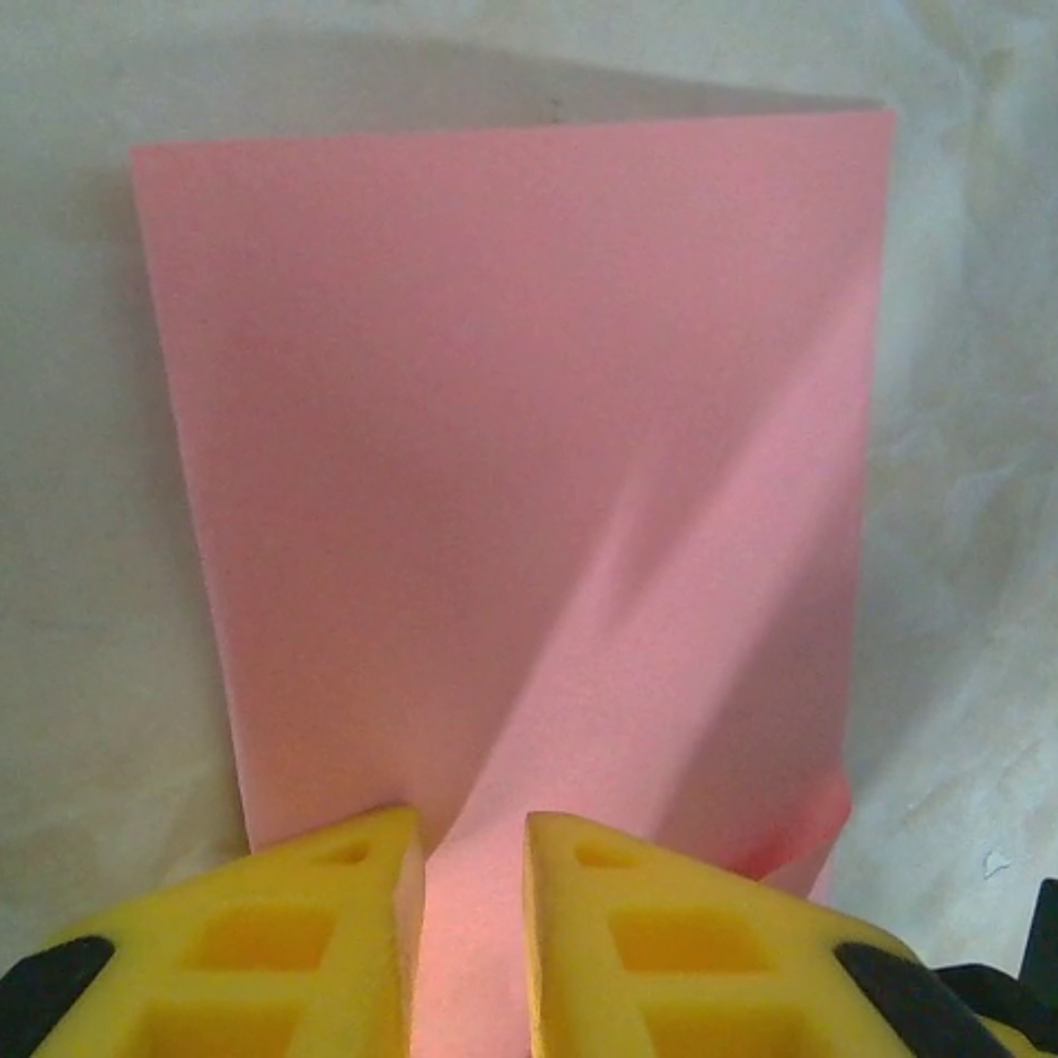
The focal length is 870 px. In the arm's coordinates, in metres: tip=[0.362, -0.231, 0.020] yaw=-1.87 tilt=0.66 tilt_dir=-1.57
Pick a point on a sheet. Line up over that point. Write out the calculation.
Sheet: at (503, 441)
Spot straight below the gripper: (448, 831)
Error right in the picture ≈ 0.005 m
Error up in the picture ≈ 0.044 m
Picture right, in the arm's axes = (cos(yaw), sin(yaw)) = (cos(-1.87), sin(-1.87)) = (-0.295, -0.956)
Picture up, in the arm's axes = (-sin(yaw), cos(yaw)) = (0.956, -0.295)
Move = error right * picture right + error up * picture up = 0.005 * (-0.295, -0.956) + 0.044 * (0.956, -0.295) = (0.041, -0.018) m
Goal = tip + move = (0.362, -0.231) + (0.041, -0.018) = (0.403, -0.249) m
Length of the move = sqrt(0.041^2 + (-0.018)^2) = 0.045 m
Lined up to begin with (within 0.02 m)? 0.045 >= 0.02, so no
